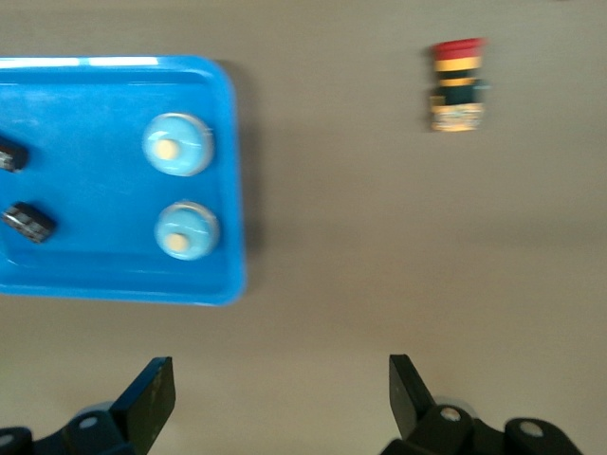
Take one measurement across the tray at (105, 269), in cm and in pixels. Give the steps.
Actual size: about 26.7 cm
Edge pixels: (122, 57), (122, 300)
Size in the image = 300 - 57 = 243 px
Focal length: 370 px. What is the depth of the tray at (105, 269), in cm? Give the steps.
Depth = focal length * actual size / size in the image = 370 * 26.7 / 243 = 40.7 cm
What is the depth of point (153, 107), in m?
0.38
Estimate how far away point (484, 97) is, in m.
0.35
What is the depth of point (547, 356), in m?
0.45
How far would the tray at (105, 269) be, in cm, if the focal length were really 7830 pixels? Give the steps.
Depth = focal length * actual size / size in the image = 7830 * 26.7 / 243 = 860.3 cm
